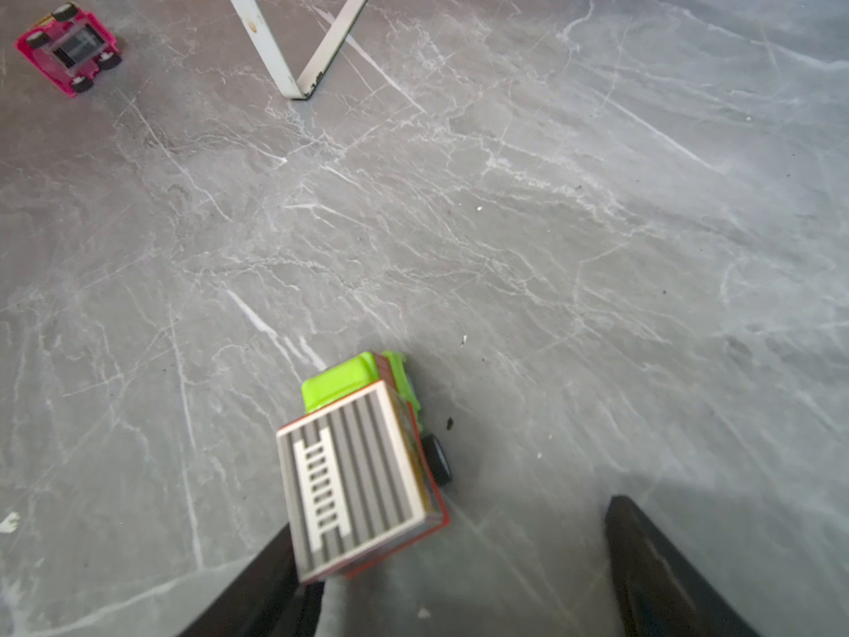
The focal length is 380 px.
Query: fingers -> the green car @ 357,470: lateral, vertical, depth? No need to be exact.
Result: 21 mm left, 23 mm up and 7 mm back
